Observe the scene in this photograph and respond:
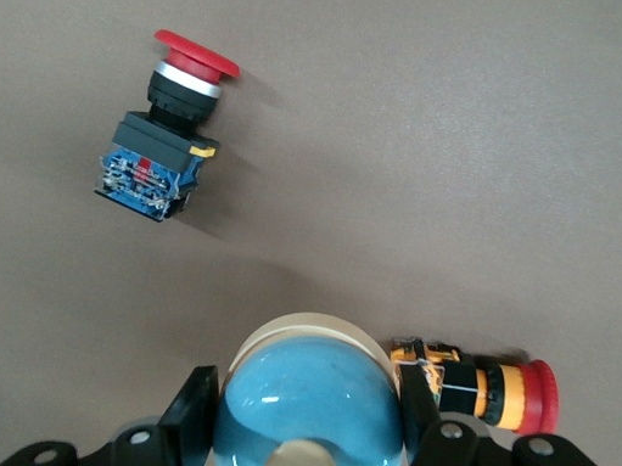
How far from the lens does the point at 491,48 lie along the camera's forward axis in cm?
21.2

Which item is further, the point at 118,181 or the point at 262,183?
the point at 262,183

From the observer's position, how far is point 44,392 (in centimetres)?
25.9

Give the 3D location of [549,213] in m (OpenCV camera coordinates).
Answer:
(0.117, -0.010, 0.224)

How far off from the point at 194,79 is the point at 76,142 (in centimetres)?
7.9

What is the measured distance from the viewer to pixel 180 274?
243 mm

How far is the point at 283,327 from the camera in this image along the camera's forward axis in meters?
0.156

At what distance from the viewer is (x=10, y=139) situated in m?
0.237

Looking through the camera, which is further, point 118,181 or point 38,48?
point 38,48

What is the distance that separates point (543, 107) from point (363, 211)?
9.9 centimetres

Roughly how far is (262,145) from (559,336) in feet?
0.584

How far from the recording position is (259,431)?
0.131 metres

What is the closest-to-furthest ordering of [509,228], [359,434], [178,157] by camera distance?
[359,434] < [178,157] < [509,228]

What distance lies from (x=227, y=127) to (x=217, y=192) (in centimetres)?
3.2

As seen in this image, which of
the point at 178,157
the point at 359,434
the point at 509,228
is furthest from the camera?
the point at 509,228

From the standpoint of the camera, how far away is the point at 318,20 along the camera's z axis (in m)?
0.216

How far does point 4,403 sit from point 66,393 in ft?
0.113

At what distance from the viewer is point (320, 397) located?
0.132 metres

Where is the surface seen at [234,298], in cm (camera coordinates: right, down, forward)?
(-3.8, 3.3, 24.3)

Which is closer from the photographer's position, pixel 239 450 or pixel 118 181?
pixel 239 450

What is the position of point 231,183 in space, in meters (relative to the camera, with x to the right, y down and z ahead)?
(-0.038, -0.025, 0.233)

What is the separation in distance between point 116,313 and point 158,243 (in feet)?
0.144

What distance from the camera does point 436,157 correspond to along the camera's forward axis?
223mm
